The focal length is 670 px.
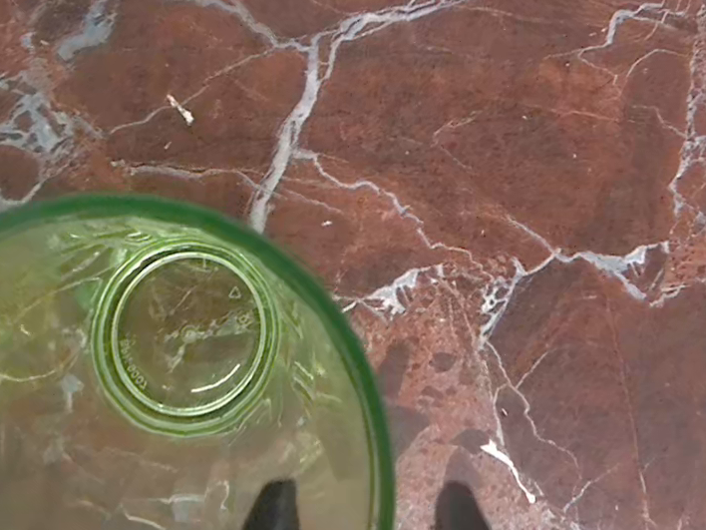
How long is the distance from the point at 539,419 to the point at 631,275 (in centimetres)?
6.1

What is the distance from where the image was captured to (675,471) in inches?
10.42

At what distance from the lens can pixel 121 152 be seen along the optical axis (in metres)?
0.23

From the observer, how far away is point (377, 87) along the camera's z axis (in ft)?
0.79

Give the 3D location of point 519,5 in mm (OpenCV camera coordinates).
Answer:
(64, -93, 244)

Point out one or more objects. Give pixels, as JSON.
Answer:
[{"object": "tall green glass", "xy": [44, 427]}]

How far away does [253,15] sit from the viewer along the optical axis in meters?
0.23

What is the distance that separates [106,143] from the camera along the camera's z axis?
0.23 meters

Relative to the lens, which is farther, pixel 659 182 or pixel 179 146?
pixel 659 182

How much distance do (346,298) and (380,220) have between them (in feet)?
0.10

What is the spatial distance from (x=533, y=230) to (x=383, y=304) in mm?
62

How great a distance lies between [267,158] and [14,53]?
92 mm

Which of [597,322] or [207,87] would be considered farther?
[597,322]

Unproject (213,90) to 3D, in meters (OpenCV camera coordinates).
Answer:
(-0.049, -0.059, 0.234)

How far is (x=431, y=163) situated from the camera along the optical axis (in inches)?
9.65

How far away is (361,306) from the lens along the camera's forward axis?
0.808 ft

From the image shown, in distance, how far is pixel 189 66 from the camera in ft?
0.76
